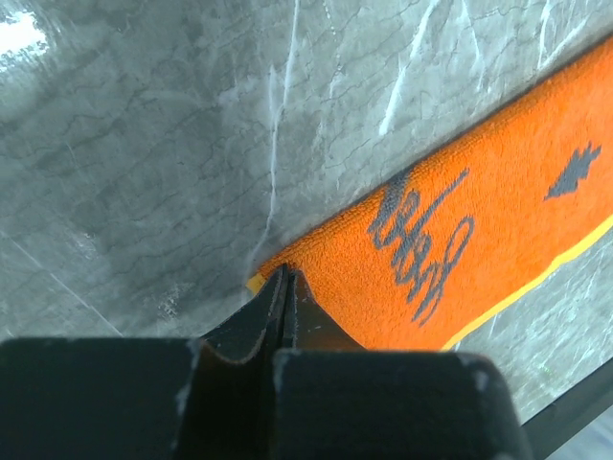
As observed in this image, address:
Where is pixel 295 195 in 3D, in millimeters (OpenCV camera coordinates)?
(-4, -14, 140)

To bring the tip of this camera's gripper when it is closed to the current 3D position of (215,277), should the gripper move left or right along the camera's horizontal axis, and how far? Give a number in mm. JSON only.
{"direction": "left", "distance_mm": 28}

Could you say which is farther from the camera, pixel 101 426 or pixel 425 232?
pixel 425 232

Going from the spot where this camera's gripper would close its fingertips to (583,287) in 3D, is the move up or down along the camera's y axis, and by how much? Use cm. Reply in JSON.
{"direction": "down", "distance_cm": 2.5}

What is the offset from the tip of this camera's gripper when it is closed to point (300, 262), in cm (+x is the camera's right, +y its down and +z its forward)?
(0.4, -0.6, 0.3)

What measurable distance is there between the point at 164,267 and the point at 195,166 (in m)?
0.038

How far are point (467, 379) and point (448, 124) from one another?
14.4 centimetres

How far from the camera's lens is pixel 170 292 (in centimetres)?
13.7

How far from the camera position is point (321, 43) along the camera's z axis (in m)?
0.119

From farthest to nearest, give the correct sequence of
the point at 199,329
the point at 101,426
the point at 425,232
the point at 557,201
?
the point at 557,201 > the point at 425,232 > the point at 199,329 > the point at 101,426

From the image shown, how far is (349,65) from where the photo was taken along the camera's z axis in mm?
126

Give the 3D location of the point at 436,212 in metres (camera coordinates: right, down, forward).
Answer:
(0.059, -0.009, 0.169)

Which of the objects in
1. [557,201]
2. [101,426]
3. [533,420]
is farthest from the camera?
[533,420]

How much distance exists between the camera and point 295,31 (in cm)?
11.4

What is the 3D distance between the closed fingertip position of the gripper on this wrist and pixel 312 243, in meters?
0.016

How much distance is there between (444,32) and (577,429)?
514 millimetres

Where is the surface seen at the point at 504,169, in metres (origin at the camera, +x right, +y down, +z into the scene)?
(0.093, -0.030, 0.174)

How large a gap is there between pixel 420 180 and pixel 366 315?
0.067 metres

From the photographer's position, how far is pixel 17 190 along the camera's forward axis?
102mm

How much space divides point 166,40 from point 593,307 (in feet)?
1.207

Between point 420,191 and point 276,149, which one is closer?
point 276,149

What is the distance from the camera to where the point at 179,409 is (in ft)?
0.105

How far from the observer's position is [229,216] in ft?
0.435

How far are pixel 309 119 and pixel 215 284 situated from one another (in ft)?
0.230

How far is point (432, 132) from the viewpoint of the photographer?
0.154 meters

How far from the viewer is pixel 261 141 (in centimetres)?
12.5
